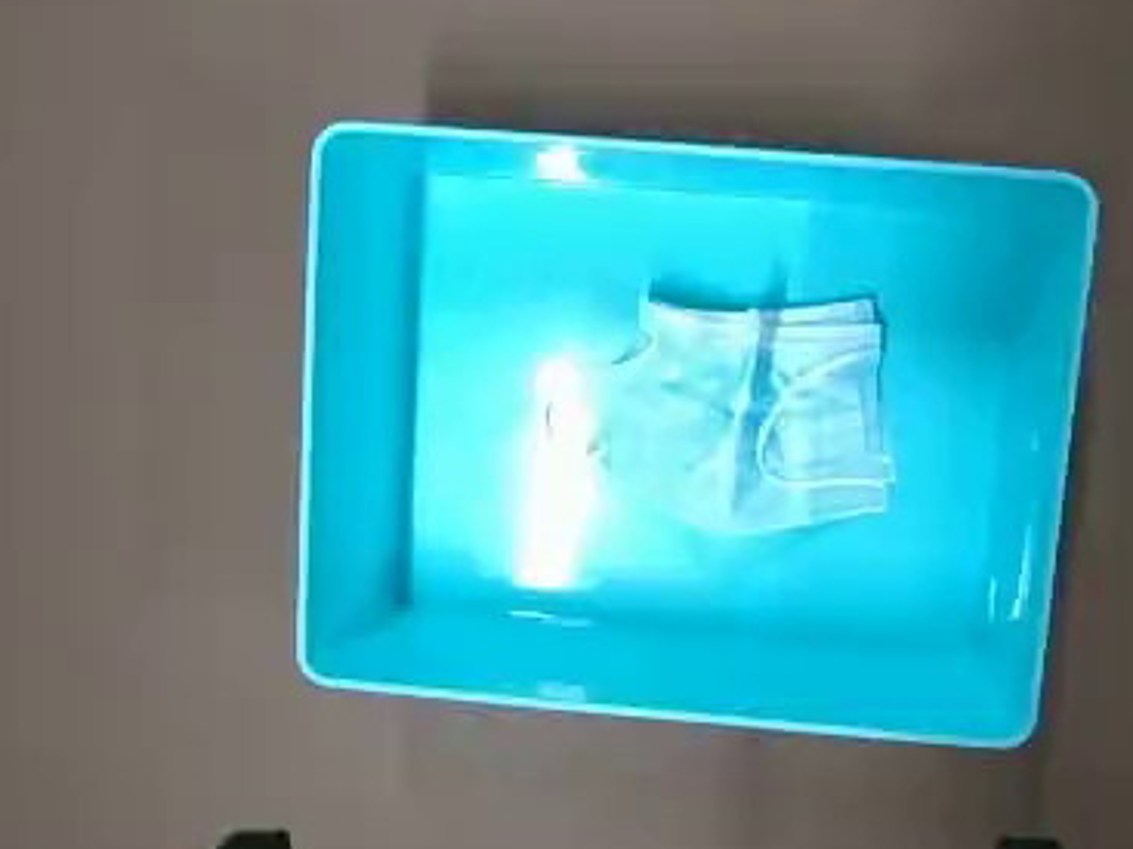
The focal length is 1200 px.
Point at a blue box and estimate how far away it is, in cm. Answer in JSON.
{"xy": [473, 566], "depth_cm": 61.5}
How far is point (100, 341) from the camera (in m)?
0.609
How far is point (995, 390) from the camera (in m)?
0.588
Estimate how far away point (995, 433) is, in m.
0.591
